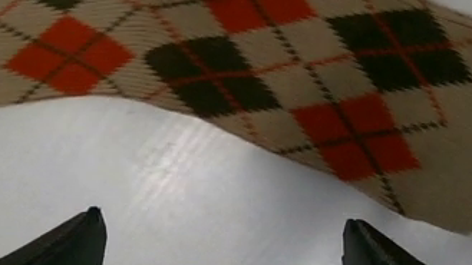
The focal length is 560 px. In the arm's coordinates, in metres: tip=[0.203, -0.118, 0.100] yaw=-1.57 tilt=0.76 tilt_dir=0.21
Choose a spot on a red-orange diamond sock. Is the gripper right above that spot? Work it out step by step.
Red-orange diamond sock: pixel (220, 58)
Where the gripper would land: (275, 172)
Error right in the picture ≈ -0.021 m
Error up in the picture ≈ 0.048 m
Picture right, in the arm's axes = (cos(yaw), sin(yaw)) = (cos(-1.57), sin(-1.57)) = (0.001, -1.000)
Picture up, in the arm's axes = (-sin(yaw), cos(yaw)) = (1.000, 0.001)
Move = error right × picture right + error up × picture up = -0.021 × (0.001, -1.000) + 0.048 × (1.000, 0.001) = (0.048, 0.021) m
Goal = tip + move = (0.203, -0.118) + (0.048, 0.021) = (0.251, -0.097) m
Length of the move = √(0.048² + 0.021²) = 0.052 m
Lined up (within 0.02 m)? 0.052 ≥ 0.02, so no
